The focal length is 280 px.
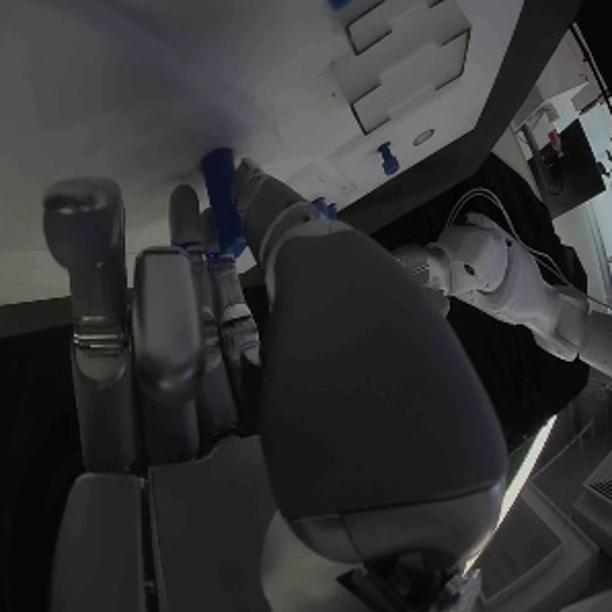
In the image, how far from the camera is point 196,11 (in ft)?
0.18

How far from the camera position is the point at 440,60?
107mm

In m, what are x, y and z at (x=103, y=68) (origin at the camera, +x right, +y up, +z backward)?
(-0.059, 0.054, -0.055)

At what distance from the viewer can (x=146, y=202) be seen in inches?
5.07

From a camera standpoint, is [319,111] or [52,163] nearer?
[52,163]

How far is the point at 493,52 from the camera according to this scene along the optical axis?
13.4 centimetres

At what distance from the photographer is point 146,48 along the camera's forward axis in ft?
0.19

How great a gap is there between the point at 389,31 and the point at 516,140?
1.76 metres

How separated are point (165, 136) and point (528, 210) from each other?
1725mm

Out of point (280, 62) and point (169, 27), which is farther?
point (280, 62)

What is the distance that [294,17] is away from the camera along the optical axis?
0.07 m

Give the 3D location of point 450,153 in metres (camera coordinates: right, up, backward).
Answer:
(0.213, 0.171, -0.347)

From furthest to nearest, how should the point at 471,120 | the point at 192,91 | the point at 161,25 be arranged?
the point at 471,120 → the point at 192,91 → the point at 161,25

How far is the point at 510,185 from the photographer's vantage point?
1212 mm

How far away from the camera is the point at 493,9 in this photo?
0.09 meters

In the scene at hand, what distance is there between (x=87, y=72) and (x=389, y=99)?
13.6 centimetres

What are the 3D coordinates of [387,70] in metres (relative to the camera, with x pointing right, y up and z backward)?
(0.039, 0.086, -0.107)

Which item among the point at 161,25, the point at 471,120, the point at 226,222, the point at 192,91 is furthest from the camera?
the point at 471,120

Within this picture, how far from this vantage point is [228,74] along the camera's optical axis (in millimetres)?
85

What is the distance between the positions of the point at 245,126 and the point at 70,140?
7.7 centimetres

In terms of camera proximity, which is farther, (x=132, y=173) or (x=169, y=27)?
(x=132, y=173)

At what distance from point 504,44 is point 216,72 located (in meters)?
0.19

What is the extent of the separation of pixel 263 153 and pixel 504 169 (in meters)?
1.61
